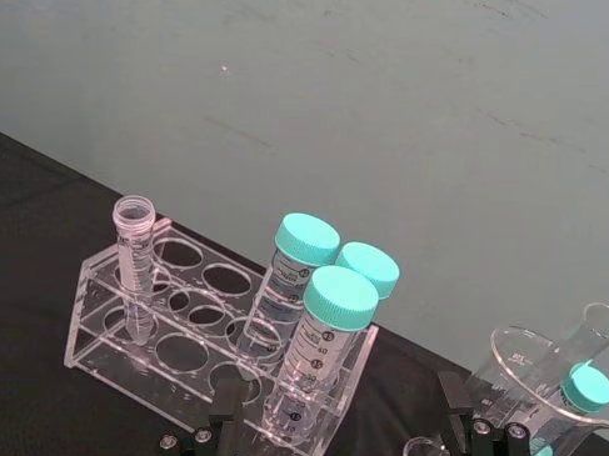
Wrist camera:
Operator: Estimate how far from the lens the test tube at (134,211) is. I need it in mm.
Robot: Roughly 234 millimetres
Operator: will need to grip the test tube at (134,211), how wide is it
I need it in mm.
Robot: Roughly 16 millimetres
